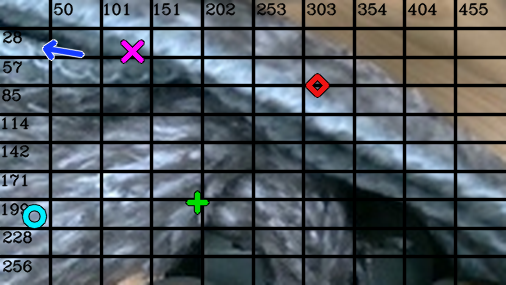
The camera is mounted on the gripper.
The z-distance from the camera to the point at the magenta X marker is 3.2 inches.
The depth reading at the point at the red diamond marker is 3.1 inches.
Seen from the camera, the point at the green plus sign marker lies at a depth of 3.3 inches.
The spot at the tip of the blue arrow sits 3.4 inches from the camera.
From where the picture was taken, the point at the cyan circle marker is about 3.2 inches away.
